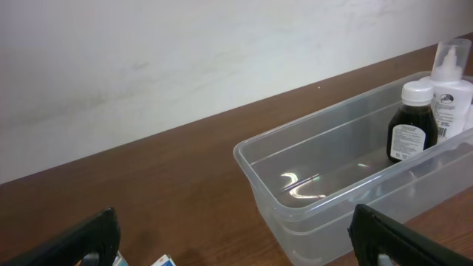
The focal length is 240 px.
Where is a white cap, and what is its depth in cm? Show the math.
Position in the image: (417, 89)
Edge pixels: (417, 81), (417, 106)
Size in pixels = 106 - 81 = 25 px
Physical size ~ 2.9 cm
Depth = focal length * physical size / size in pixels = 240 * 2.9 / 25 = 27.8 cm
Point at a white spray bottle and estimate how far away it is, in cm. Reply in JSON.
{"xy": [452, 88], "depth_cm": 29.9}
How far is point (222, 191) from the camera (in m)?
0.373
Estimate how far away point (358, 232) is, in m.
0.090
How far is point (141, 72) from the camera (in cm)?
54.8
